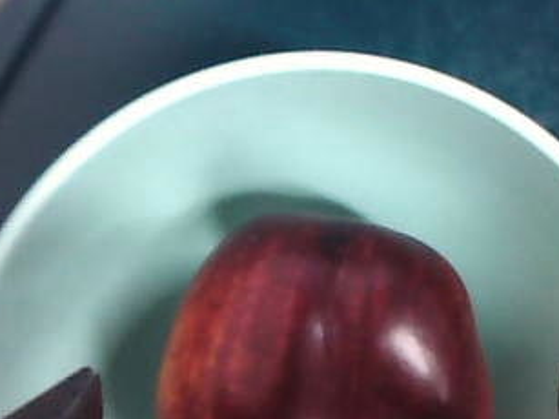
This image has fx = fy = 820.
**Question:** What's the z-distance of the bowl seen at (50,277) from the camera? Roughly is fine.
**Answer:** It's about 16cm away.

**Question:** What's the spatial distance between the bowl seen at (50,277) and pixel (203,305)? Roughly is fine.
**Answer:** Somewhere around 3cm.

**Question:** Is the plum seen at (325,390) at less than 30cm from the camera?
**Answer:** yes

